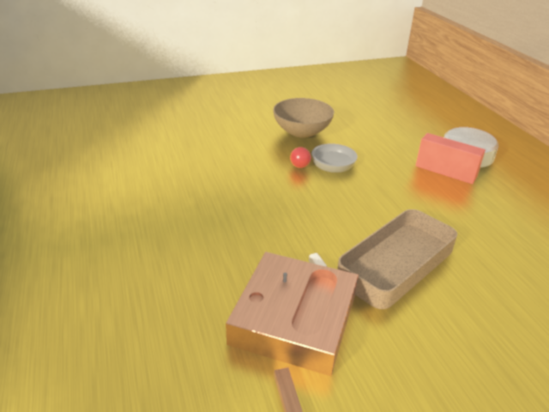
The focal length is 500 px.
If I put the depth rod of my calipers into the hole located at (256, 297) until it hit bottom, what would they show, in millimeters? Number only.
4
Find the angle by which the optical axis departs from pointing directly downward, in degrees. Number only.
54
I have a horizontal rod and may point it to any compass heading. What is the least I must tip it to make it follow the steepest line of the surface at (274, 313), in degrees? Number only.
0
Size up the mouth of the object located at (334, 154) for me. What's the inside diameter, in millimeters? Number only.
66
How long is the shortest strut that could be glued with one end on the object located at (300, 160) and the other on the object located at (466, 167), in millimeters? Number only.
171
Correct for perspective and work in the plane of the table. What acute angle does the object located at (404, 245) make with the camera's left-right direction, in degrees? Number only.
44
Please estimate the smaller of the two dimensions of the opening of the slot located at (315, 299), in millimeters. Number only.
30
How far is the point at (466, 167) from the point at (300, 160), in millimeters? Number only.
252
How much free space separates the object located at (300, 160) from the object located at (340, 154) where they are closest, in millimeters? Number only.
5
